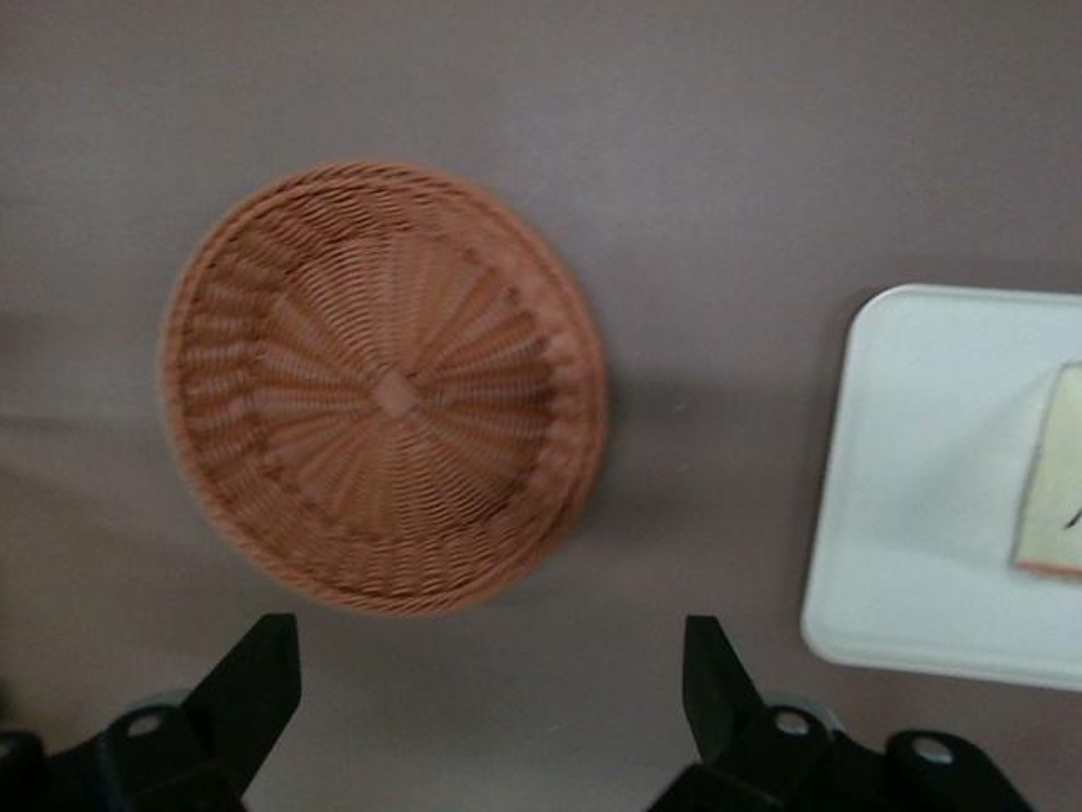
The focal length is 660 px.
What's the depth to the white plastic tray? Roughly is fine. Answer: 427 mm
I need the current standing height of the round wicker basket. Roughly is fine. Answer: 57 mm
